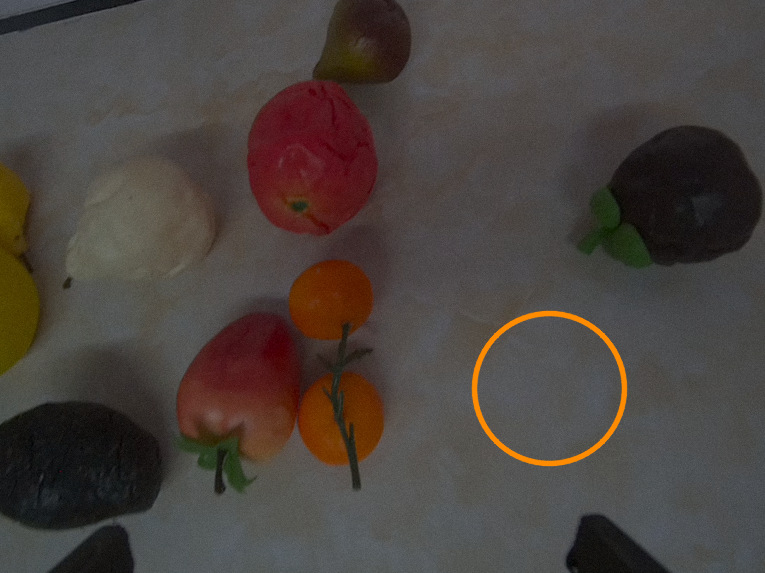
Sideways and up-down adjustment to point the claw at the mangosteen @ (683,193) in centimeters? 14.5 to the right / 2.6 up
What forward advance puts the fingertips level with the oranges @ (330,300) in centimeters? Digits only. 14.0
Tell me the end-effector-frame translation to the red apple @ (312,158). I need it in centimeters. 1.5 to the left / 3.3 up / 16.4 forward
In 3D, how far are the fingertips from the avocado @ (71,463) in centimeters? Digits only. 18.4
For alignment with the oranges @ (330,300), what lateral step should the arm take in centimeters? 0.7 to the left
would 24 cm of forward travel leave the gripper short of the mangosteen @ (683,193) no
